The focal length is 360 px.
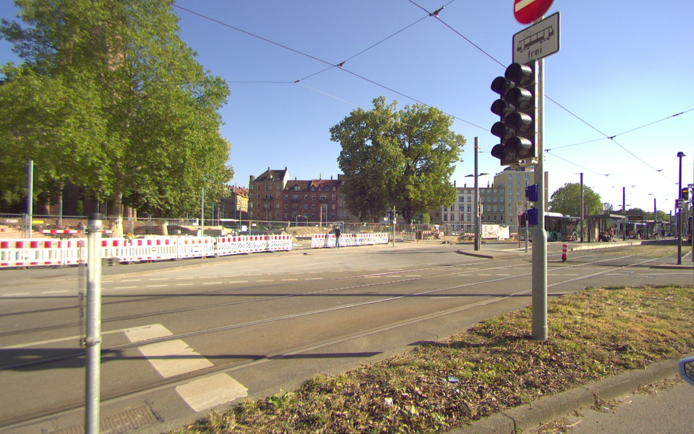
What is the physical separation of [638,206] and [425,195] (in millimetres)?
35995

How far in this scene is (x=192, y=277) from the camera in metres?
10.2

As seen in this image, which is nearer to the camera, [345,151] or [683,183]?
[683,183]

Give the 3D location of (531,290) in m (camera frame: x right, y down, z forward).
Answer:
(4.25, 1.60, 8.33)

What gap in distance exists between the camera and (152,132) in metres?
26.3

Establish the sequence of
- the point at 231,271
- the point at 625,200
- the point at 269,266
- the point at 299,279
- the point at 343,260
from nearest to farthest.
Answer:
the point at 299,279
the point at 231,271
the point at 269,266
the point at 343,260
the point at 625,200

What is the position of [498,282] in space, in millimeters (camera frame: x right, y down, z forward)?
(3919, 1593, 9375)

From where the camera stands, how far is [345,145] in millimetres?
52093

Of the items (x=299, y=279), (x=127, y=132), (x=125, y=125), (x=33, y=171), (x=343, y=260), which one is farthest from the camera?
(x=127, y=132)

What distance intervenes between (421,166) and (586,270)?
1745 inches

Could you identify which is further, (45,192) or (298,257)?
(45,192)

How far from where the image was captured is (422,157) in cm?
6012

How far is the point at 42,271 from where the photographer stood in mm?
10682

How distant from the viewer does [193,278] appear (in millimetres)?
9995

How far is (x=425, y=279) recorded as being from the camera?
9826 millimetres

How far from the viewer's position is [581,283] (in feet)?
28.2

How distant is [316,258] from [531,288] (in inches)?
395

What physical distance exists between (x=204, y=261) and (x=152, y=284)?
6.40 m

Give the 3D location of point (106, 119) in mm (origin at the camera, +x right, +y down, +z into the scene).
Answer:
(-17527, -6921, 25617)

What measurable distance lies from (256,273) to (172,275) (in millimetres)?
2579

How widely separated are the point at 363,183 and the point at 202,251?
36234 millimetres

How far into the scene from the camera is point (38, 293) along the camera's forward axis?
302 inches

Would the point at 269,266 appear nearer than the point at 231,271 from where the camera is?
No
